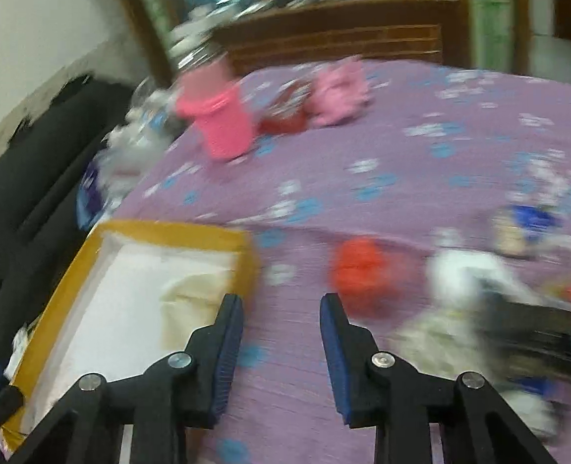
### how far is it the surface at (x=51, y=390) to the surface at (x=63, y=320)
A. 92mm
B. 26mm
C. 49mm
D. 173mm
A

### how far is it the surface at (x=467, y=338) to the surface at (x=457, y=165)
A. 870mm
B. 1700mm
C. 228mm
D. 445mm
C

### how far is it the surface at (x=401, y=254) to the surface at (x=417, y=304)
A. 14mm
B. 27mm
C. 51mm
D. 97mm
C

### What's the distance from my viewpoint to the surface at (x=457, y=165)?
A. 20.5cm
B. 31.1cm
B

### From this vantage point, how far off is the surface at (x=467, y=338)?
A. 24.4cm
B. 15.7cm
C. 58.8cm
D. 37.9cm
B

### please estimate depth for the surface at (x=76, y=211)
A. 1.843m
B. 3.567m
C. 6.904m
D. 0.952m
D

